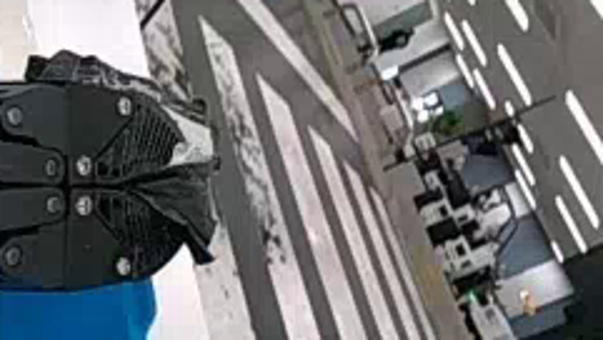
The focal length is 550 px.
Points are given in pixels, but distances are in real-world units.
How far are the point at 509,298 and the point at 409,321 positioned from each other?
14.081 ft

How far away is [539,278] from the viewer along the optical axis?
851.9 cm

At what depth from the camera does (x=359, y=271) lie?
4.229m

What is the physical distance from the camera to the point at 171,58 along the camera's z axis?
8.981 feet

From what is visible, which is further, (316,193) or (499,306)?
(499,306)

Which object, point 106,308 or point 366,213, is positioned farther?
point 366,213

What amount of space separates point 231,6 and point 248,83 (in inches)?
34.26

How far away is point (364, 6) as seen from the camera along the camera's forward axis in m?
7.749

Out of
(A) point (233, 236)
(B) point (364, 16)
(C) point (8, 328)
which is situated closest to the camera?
(C) point (8, 328)

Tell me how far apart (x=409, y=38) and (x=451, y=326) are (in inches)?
160.70

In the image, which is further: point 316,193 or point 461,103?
point 461,103

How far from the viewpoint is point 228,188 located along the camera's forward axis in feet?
8.742

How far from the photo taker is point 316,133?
4995mm

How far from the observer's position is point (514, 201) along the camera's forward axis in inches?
316.16

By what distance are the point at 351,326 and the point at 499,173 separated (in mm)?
5379

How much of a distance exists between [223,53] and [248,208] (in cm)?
121.1

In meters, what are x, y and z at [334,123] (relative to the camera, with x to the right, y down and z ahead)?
(0.376, -0.514, 6.068)

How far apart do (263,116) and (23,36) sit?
326.9 centimetres

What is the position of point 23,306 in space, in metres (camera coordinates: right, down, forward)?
(-0.148, 0.073, 0.306)

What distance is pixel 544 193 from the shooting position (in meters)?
7.899

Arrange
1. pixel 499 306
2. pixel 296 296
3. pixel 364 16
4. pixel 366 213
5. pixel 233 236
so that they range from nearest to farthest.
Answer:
1. pixel 233 236
2. pixel 296 296
3. pixel 366 213
4. pixel 364 16
5. pixel 499 306

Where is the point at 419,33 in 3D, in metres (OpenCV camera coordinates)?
(1.715, -1.980, 7.786)

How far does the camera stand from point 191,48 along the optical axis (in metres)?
3.036
